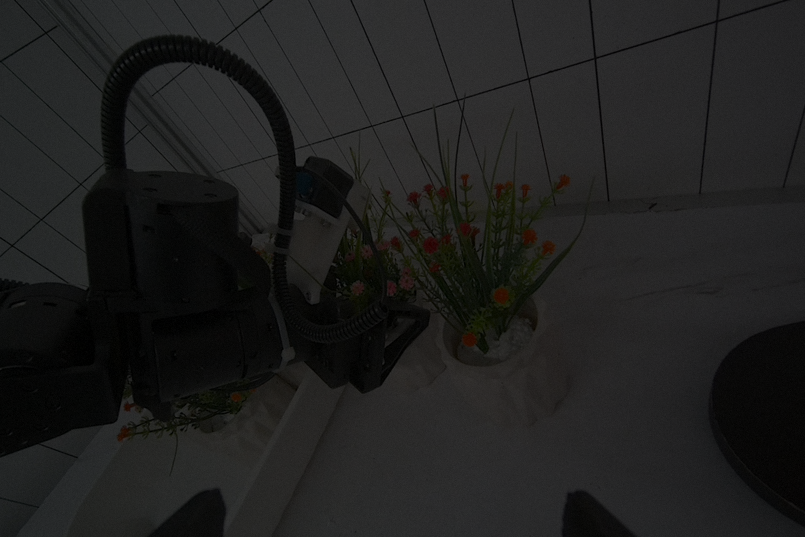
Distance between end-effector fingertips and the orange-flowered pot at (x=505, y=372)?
Approx. 0.171 metres.
